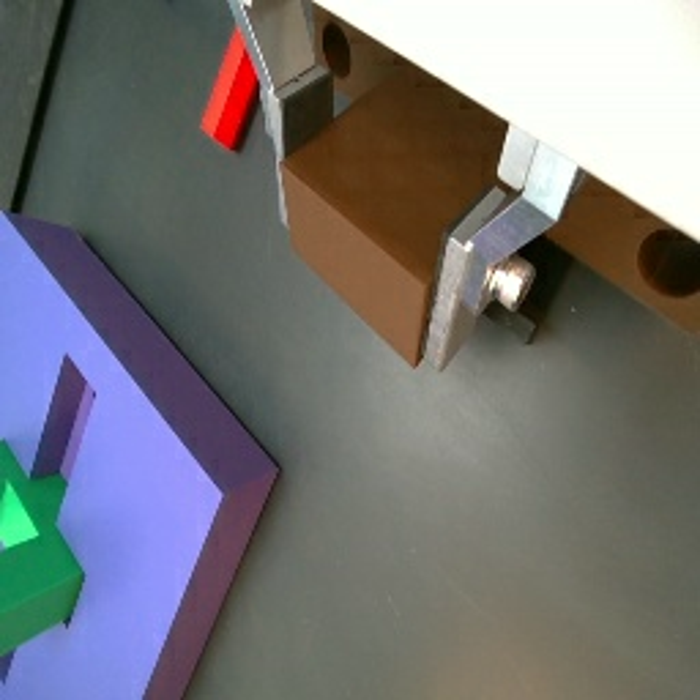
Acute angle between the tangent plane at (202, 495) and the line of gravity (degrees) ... 90
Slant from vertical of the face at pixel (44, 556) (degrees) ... 1
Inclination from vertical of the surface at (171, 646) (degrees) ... 0
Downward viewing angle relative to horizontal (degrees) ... 66
